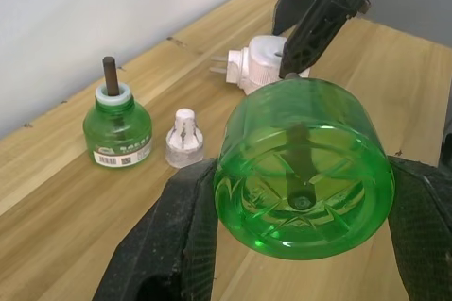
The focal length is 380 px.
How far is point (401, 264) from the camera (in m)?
0.09
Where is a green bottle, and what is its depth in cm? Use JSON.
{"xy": [304, 182], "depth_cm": 8.9}
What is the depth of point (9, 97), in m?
0.30
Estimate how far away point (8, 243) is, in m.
0.21
